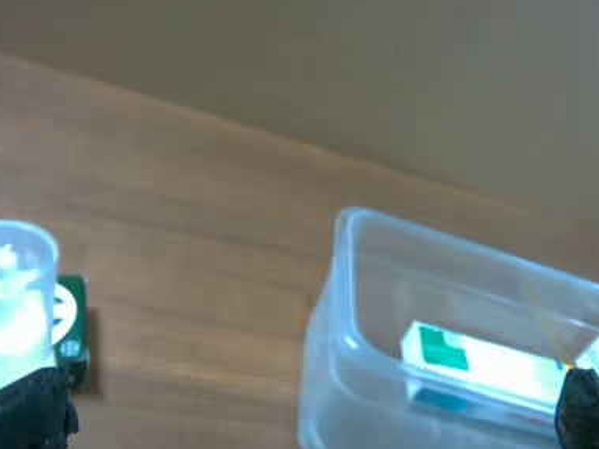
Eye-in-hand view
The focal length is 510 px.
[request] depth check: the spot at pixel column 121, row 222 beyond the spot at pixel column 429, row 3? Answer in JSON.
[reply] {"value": false}
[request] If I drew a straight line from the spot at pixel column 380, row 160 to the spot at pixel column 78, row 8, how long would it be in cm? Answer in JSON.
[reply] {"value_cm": 38}
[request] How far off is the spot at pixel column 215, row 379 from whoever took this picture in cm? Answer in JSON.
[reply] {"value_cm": 30}
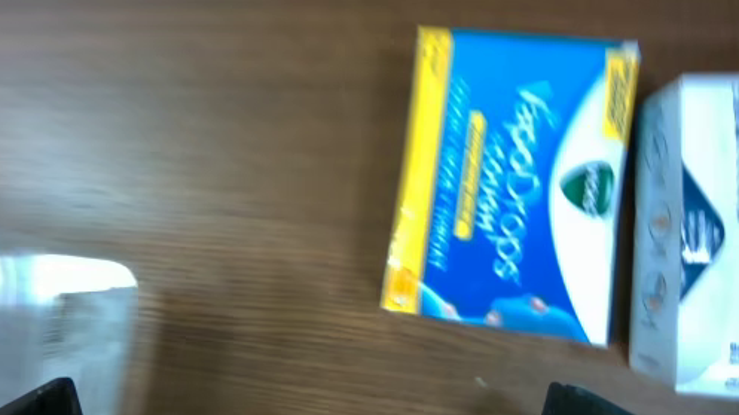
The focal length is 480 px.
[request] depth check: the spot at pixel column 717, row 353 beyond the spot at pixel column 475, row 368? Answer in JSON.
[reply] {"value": false}
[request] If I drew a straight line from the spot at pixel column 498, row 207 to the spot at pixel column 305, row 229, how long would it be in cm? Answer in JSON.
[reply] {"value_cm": 8}
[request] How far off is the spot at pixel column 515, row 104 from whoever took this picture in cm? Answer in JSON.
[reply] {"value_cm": 19}
